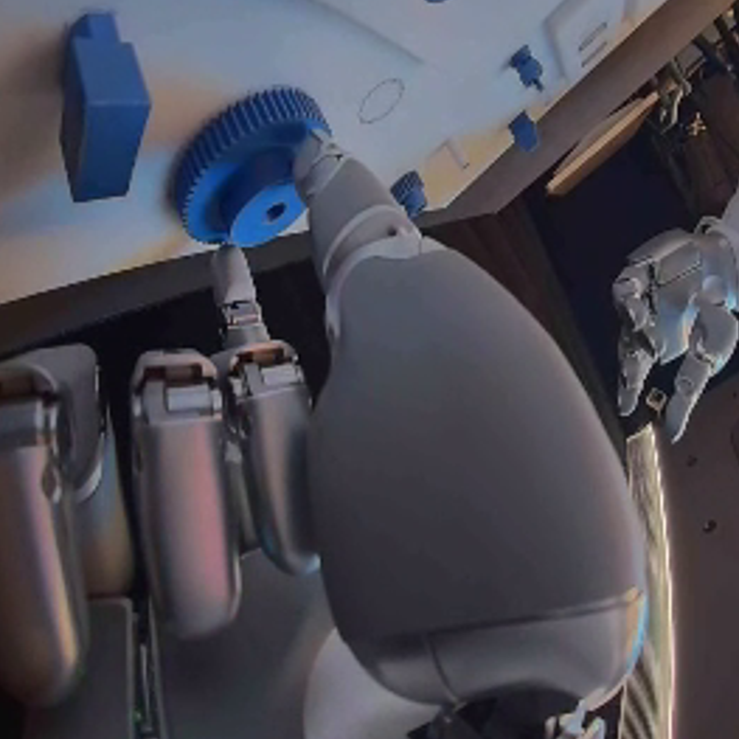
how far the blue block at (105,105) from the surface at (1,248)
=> 74 mm
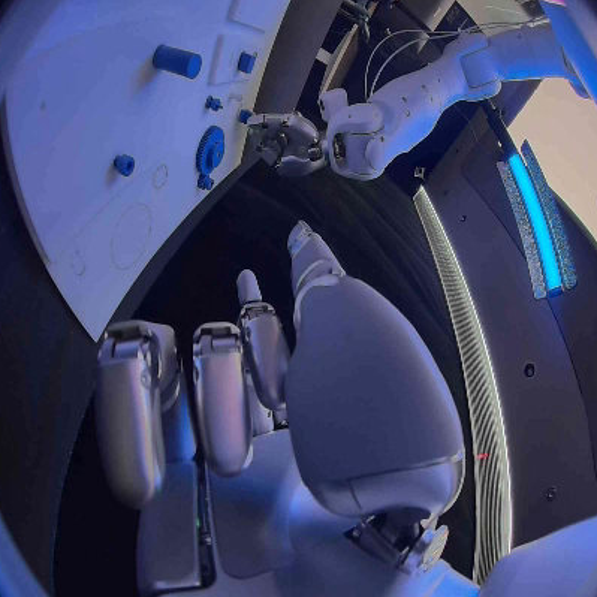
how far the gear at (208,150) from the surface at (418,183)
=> 3499 mm
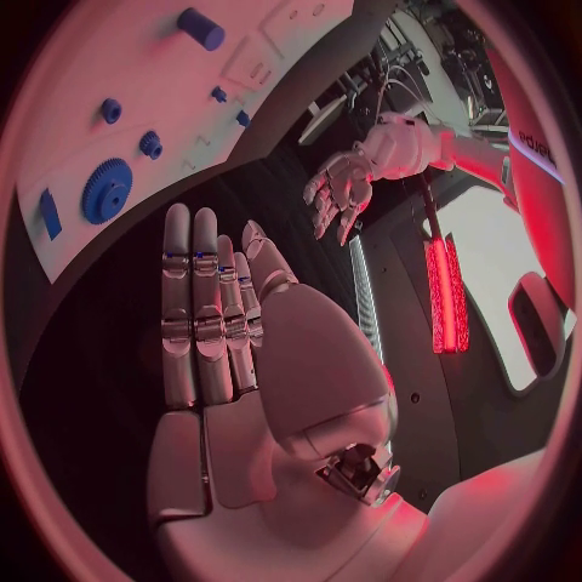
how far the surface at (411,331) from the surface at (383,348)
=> 332 mm
